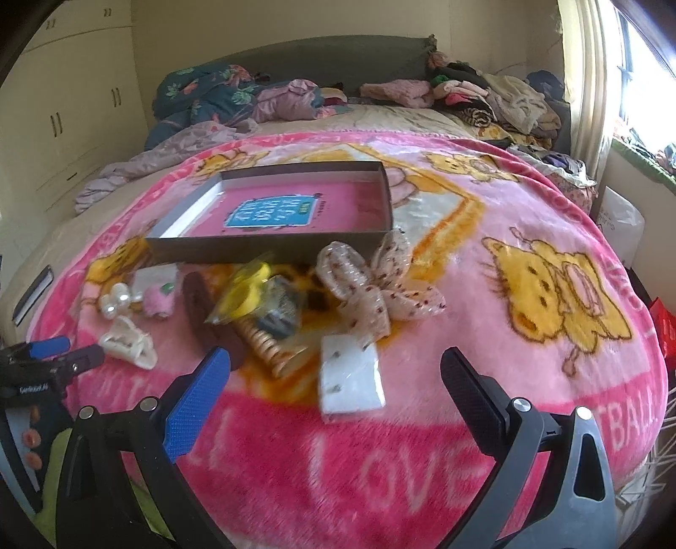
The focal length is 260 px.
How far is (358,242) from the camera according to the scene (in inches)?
9.35

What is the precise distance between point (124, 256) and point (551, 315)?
566 mm

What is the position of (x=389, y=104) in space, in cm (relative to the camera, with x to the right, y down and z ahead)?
(35.0, -112.0, 138.9)

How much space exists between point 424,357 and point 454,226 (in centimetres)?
18.7

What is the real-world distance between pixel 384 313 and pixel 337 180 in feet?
1.009

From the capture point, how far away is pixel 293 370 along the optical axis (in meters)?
0.187

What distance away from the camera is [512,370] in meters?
0.161

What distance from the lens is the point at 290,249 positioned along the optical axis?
24.9 cm

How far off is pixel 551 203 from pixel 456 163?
237 mm

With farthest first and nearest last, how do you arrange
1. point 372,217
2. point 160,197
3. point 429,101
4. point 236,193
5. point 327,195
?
point 429,101 → point 160,197 → point 236,193 → point 327,195 → point 372,217

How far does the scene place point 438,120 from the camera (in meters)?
0.952

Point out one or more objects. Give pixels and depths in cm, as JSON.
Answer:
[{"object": "white packet", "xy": [350, 382], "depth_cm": 16.6}, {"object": "headboard", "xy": [320, 58], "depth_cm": 145.6}, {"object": "spotted bow", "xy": [372, 295], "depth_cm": 18.5}, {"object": "box", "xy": [272, 246], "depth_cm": 24.8}, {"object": "pink blanket", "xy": [380, 472], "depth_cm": 12.9}]

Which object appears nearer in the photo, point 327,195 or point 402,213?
point 402,213

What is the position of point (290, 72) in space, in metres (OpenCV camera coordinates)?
(-0.356, -1.595, 1.534)

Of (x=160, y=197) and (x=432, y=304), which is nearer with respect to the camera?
(x=432, y=304)

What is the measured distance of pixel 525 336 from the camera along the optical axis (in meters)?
0.179

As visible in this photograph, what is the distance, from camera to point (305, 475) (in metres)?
0.131

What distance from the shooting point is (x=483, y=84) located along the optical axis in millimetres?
1151
